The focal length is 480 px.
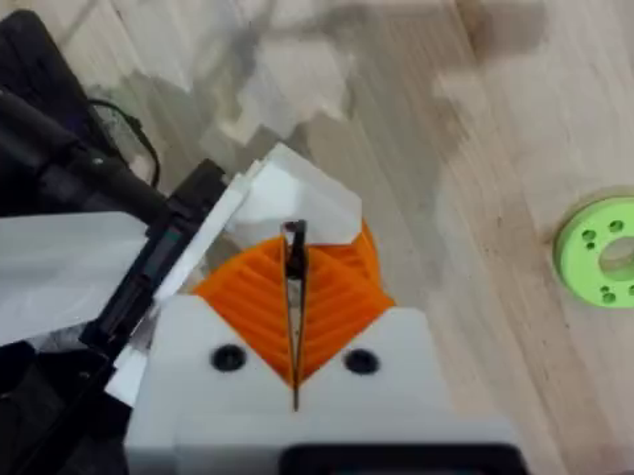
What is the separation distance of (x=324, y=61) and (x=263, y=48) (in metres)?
0.05

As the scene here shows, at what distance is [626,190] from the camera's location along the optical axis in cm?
38.4

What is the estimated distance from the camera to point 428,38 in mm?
354

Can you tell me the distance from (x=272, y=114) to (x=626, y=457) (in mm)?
455

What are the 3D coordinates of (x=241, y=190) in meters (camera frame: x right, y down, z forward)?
(-0.032, -0.020, 0.200)

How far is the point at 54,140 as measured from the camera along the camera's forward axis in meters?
0.22

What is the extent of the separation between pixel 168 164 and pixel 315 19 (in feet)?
0.55

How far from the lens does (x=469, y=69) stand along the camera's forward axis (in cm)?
36.0

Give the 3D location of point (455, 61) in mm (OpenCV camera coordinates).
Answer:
(100, -129, 358)

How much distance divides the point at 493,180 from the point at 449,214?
0.138 feet

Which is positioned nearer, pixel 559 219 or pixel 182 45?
pixel 182 45

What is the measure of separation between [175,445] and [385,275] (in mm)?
343

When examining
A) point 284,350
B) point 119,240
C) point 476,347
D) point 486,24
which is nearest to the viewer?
point 284,350

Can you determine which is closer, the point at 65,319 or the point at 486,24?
the point at 65,319

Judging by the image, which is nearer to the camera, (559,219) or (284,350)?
(284,350)

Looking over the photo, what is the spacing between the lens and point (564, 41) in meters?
0.35

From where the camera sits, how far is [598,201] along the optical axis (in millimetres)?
388

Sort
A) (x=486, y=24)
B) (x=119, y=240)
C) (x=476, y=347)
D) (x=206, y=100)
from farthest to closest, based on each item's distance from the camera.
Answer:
(x=476, y=347)
(x=206, y=100)
(x=486, y=24)
(x=119, y=240)

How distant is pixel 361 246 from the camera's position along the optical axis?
0.23 metres

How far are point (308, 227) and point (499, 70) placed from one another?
228 millimetres

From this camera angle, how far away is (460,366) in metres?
0.46

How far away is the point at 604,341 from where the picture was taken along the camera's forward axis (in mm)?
433

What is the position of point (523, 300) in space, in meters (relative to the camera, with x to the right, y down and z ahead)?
(0.175, 0.053, 0.425)
